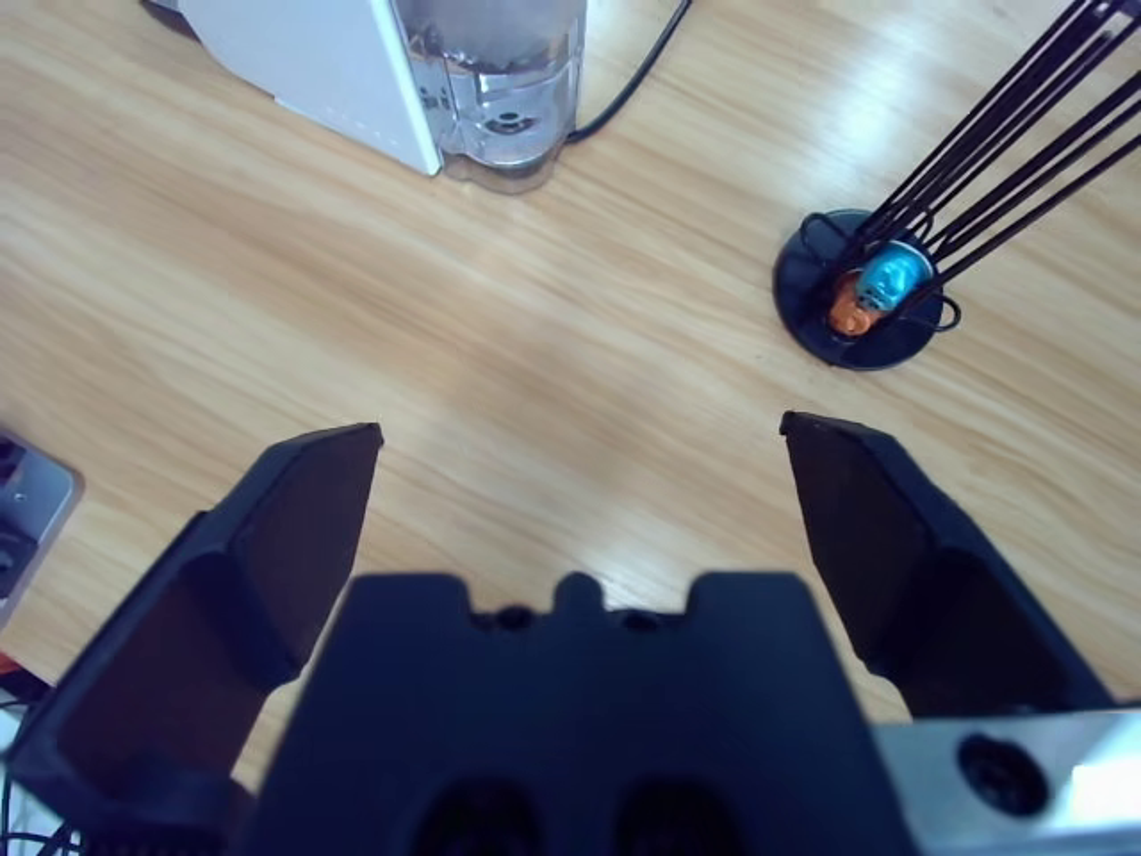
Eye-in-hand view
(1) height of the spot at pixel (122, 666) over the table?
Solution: Relative to the table, the height of the spot at pixel (122, 666) is 260 millimeters.
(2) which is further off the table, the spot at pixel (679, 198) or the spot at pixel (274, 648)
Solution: Of the spot at pixel (679, 198) and the spot at pixel (274, 648), the spot at pixel (274, 648) is higher.
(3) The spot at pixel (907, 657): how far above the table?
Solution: Relative to the table, the height of the spot at pixel (907, 657) is 239 millimeters.
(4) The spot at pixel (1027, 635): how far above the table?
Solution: The spot at pixel (1027, 635) is 262 millimeters above the table.
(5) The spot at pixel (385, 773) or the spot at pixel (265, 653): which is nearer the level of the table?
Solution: The one that's lower is the spot at pixel (265, 653).
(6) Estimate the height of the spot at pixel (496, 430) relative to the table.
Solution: Measured up from the table, the spot at pixel (496, 430) is at 0 millimeters.
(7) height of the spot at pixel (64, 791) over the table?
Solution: Relative to the table, the height of the spot at pixel (64, 791) is 268 millimeters.
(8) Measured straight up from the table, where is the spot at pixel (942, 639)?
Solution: Relative to the table, the height of the spot at pixel (942, 639) is 247 millimeters.
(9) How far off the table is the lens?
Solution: The camera is 323 millimeters above the table.
